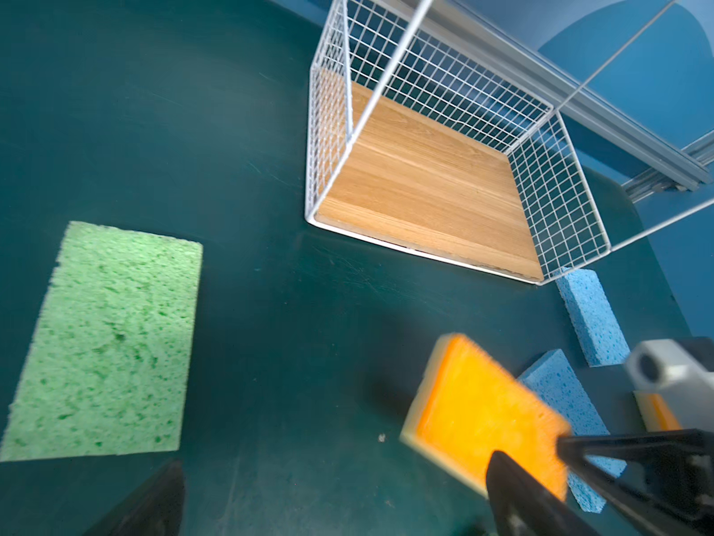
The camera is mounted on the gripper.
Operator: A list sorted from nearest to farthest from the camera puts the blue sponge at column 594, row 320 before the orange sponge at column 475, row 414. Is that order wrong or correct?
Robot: wrong
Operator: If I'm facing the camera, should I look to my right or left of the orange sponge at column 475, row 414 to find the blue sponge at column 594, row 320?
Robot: left
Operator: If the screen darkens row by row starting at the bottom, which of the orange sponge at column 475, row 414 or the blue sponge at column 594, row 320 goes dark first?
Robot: the orange sponge
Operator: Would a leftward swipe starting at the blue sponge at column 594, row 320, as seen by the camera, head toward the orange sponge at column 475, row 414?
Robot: yes
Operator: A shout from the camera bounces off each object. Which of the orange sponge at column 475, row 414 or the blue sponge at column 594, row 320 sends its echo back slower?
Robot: the blue sponge
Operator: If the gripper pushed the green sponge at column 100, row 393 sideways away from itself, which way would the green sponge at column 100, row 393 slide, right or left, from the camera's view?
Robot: left
